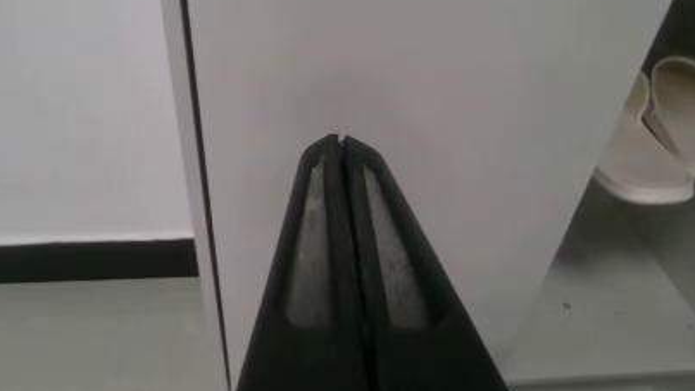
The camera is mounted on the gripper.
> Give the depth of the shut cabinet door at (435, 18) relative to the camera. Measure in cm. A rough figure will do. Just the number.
27
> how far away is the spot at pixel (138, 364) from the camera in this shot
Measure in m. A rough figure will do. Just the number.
0.63
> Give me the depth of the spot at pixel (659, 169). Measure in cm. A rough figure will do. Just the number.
42
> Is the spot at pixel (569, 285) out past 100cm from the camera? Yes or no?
no
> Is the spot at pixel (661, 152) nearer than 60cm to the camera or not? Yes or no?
yes
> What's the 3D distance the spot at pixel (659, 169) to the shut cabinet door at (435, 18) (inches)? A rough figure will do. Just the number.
10
